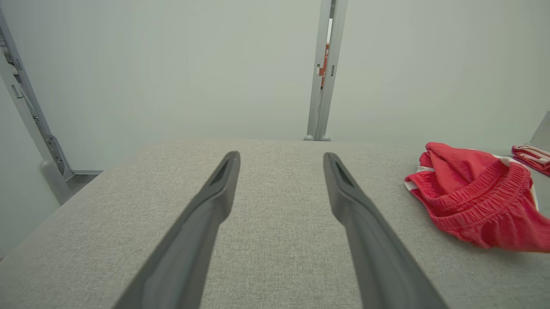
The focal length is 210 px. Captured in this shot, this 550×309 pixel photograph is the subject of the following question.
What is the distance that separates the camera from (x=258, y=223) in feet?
0.840

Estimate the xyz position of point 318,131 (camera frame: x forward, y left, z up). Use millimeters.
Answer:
(810, -168, 62)

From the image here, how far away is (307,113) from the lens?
2.534 feet

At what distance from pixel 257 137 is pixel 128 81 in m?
0.479

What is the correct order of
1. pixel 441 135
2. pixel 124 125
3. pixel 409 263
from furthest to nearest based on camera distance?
pixel 441 135, pixel 124 125, pixel 409 263

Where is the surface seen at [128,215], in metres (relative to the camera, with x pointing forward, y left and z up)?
(0.267, 0.191, -0.088)

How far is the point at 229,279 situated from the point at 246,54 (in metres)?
0.638

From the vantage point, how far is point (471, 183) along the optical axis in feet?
0.830

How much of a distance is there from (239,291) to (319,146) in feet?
1.051

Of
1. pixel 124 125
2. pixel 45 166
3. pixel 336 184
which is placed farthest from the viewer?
pixel 124 125

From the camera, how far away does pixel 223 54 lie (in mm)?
666

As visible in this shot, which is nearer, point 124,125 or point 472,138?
point 124,125

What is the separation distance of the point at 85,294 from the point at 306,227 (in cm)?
22.9

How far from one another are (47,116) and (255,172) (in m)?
0.902

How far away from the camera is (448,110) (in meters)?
0.782

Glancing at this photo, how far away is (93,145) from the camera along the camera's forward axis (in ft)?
2.589

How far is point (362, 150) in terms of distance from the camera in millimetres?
438

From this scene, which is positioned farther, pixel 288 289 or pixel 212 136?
pixel 212 136

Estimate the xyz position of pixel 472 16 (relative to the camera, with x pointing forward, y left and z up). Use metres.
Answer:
(0.632, -0.632, 0.425)

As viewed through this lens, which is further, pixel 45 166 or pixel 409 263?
pixel 45 166

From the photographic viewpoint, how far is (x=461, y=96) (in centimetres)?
75.6

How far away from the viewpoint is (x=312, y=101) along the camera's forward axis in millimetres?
753

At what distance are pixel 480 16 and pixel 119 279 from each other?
1.080 metres
